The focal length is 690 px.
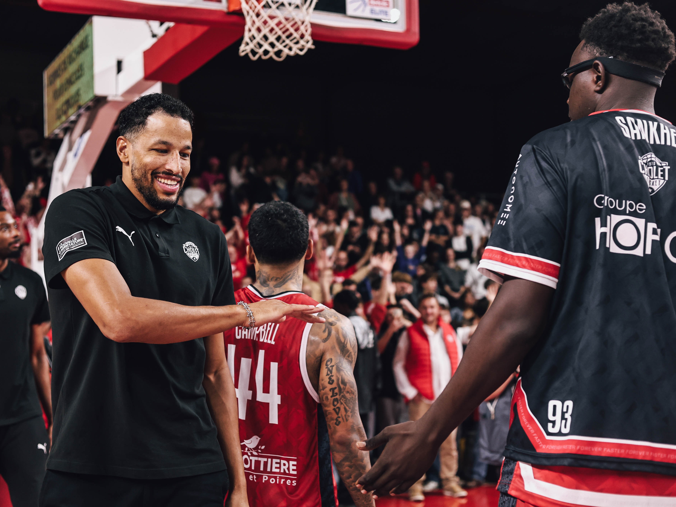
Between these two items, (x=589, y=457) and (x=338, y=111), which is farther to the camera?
(x=338, y=111)

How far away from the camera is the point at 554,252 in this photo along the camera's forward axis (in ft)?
5.50

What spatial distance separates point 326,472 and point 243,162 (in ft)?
36.6

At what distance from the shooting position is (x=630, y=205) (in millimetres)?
1688

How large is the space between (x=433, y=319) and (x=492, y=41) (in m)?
10.3

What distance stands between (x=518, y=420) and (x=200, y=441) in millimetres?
1122

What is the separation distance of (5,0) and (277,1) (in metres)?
10.0

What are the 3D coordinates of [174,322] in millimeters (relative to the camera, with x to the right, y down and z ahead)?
(-512, 215, 2146)

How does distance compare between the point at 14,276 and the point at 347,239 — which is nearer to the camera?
the point at 14,276

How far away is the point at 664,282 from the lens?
1.67 m

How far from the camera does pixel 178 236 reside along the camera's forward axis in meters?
2.50

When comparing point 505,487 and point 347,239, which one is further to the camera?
point 347,239

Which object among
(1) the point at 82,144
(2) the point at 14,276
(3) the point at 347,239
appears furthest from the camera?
(3) the point at 347,239

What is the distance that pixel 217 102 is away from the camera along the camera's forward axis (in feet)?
57.8

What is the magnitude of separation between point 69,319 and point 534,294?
1.49 metres

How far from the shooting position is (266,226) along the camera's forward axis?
3.03 metres

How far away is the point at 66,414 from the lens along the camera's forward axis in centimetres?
219

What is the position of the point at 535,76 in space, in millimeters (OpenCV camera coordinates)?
(5217, -4678, 18399)

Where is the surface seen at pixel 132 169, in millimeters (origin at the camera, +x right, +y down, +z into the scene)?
(-740, -303, 2467)

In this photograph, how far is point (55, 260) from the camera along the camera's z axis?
221cm

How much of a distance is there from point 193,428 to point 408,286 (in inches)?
268

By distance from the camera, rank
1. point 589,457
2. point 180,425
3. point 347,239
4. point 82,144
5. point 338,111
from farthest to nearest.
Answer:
point 338,111, point 347,239, point 82,144, point 180,425, point 589,457

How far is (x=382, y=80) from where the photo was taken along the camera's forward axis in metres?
19.3
